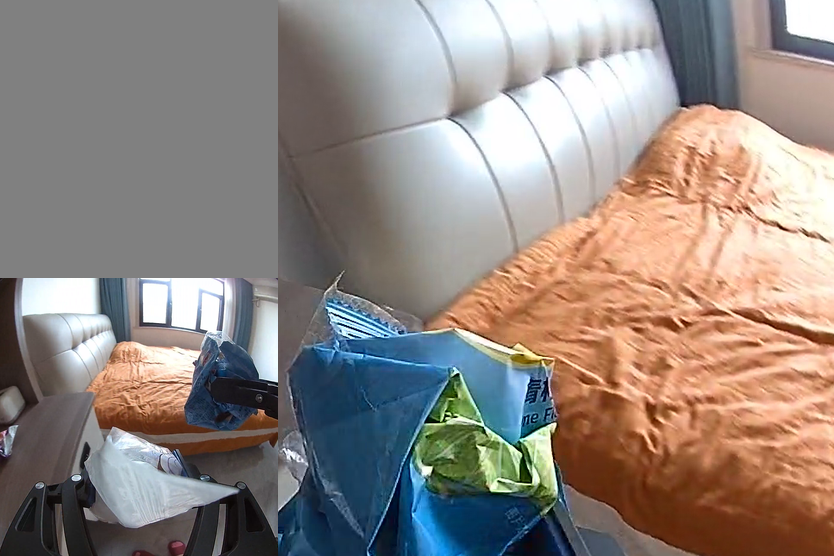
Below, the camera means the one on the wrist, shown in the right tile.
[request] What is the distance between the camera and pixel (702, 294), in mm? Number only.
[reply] 967
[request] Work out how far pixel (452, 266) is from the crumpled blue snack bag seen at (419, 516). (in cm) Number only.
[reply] 75.0
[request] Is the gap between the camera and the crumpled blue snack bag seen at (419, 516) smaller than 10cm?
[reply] Yes.
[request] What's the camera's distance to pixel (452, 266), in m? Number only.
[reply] 0.816
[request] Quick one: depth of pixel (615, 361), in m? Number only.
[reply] 0.798
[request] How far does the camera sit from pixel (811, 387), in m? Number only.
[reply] 0.763
